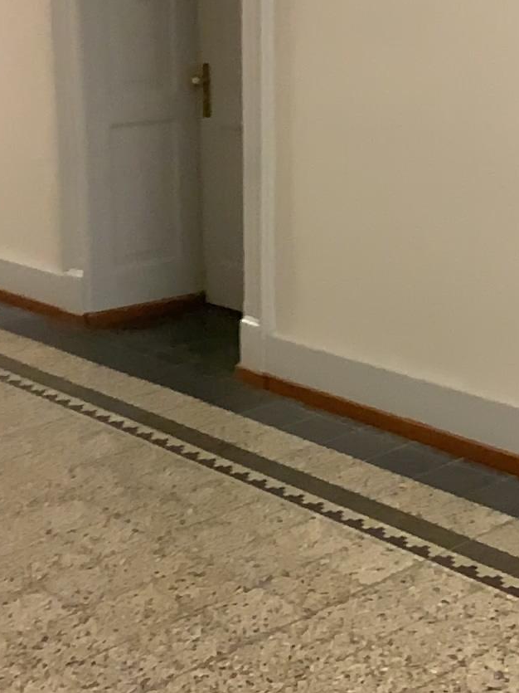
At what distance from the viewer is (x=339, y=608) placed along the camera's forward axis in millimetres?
3246

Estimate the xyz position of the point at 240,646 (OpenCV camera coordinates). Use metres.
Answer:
(-0.04, 0.69, 3.07)

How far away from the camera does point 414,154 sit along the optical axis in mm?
4184

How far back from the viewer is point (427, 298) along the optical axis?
426 cm

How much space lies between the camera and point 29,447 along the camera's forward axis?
14.1 feet

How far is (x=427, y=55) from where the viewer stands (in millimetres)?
4067

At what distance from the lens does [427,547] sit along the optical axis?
141 inches

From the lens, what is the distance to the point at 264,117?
462cm

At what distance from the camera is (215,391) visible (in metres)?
4.79

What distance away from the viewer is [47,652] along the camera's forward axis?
3.05 metres
